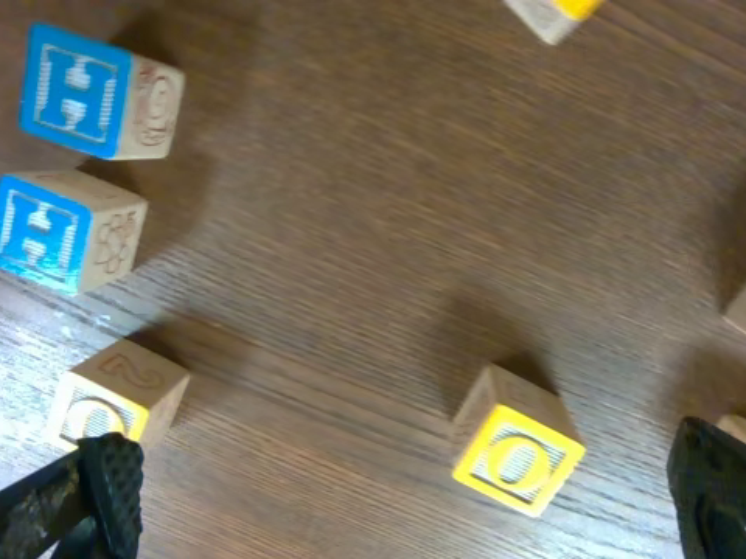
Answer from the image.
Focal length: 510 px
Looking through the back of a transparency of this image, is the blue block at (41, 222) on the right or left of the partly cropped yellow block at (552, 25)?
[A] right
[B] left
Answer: [A] right
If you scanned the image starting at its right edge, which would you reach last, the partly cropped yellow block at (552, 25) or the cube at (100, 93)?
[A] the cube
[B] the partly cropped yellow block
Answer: [A] the cube
